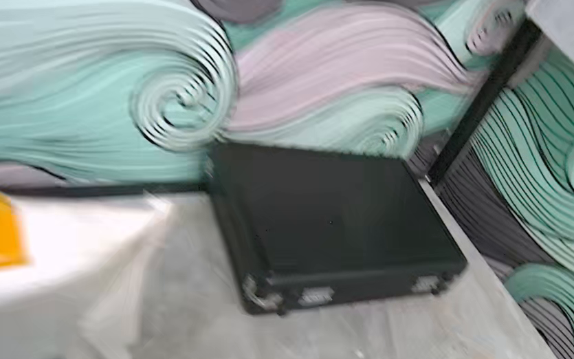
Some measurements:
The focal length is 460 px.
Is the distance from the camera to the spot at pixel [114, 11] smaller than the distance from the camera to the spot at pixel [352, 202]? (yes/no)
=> Yes
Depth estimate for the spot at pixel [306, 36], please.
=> 57.9 centimeters
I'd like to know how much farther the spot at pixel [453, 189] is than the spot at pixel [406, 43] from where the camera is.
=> 17.3 centimeters
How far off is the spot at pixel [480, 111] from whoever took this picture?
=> 75.9 centimeters
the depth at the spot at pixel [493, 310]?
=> 61.5 centimeters
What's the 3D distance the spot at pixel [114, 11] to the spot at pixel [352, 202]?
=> 30.2 centimeters
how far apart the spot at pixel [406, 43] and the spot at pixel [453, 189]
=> 28.9 centimeters
